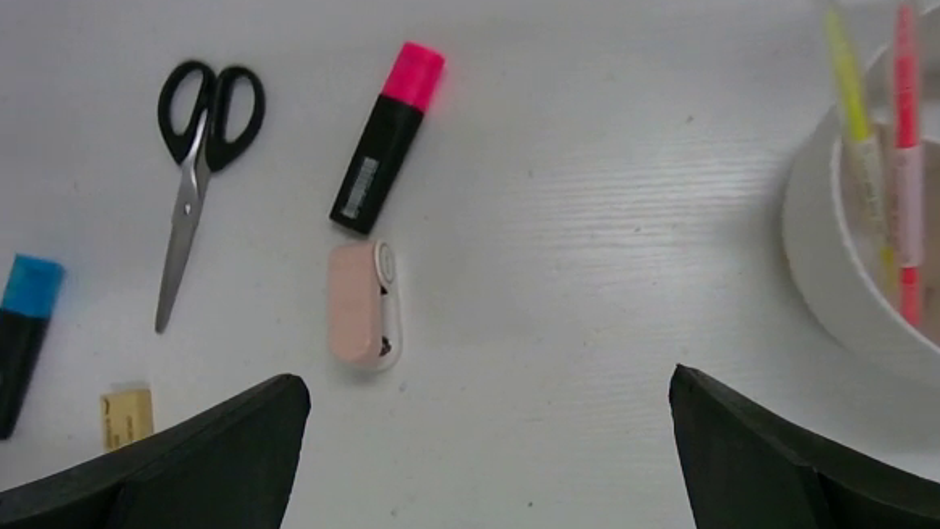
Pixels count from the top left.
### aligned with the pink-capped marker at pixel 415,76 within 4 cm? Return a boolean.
false

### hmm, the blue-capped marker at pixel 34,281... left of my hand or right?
left

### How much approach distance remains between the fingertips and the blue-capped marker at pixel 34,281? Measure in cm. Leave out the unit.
16

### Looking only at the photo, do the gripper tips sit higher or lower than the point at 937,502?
higher

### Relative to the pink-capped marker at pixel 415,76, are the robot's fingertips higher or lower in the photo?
lower

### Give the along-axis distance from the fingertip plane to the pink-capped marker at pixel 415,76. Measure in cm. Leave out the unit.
23

